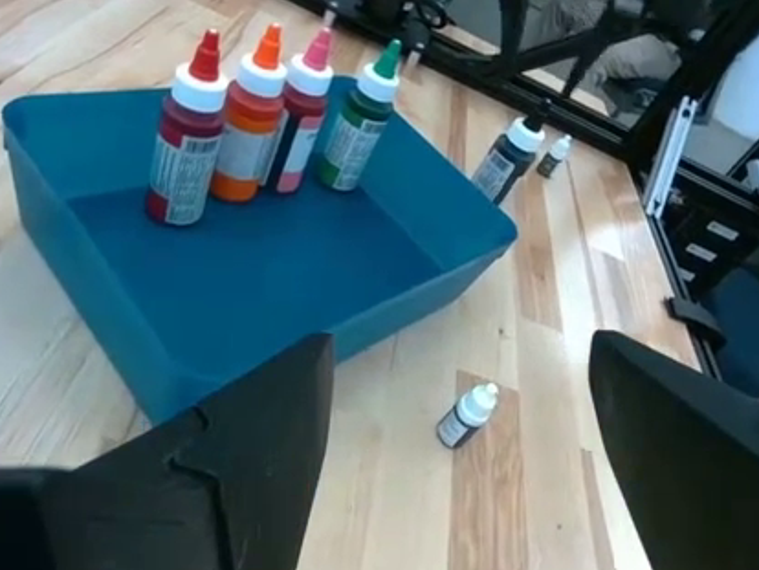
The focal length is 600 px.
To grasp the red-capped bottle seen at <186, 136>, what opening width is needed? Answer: 32 millimeters
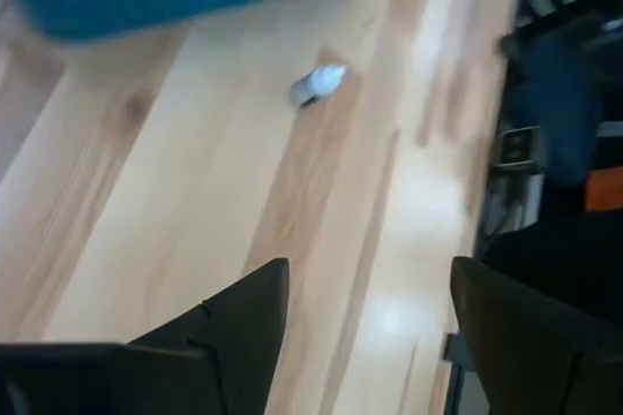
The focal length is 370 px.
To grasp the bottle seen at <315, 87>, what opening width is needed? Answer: 18 millimeters
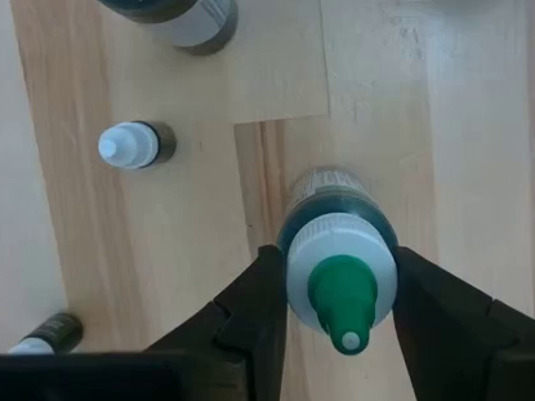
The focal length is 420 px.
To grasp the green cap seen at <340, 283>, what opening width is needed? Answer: 13 millimeters
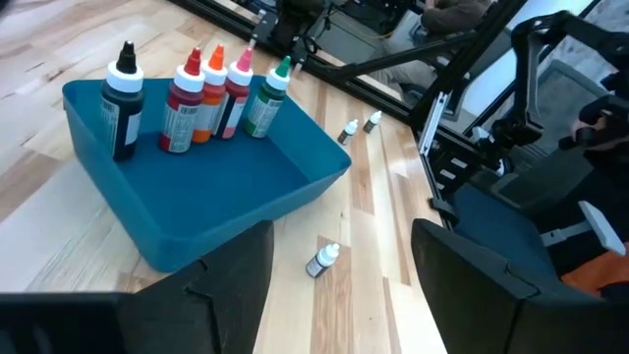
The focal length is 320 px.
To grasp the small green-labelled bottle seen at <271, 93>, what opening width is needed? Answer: 31 millimeters
